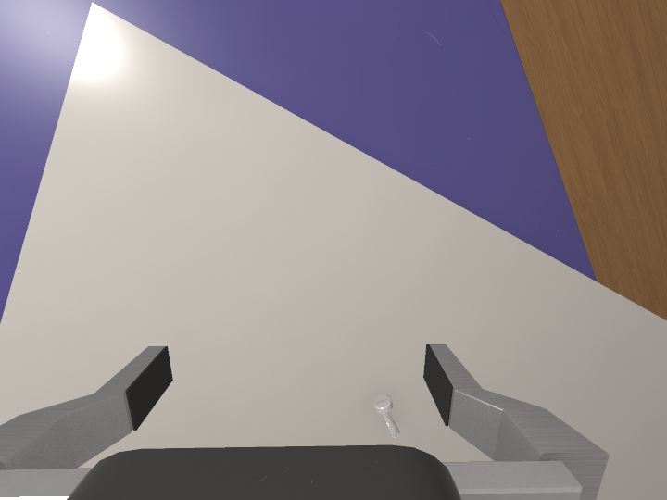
Question: Assess if the spot at pixel (252, 134) is at a larger distance from the camera than the bolt located at (384, 408).
Answer: no

Question: I need to know if the spot at pixel (135, 55) is closer than 290mm to the camera.
Answer: yes

Question: Compute the norm of the vector from the spot at pixel (499, 301) to the bolt located at (384, 408). Give it in millimeters. No need to be exact. Tell me briefly.
Answer: 127mm

Question: Please compare the spot at pixel (156, 185) and the spot at pixel (499, 301) and say which is nearer to the camera. Answer in a sentence.
Answer: The nearer one is the spot at pixel (156, 185).

Question: Compared with the spot at pixel (330, 91), is the spot at pixel (531, 235) closer to the camera?
Answer: no

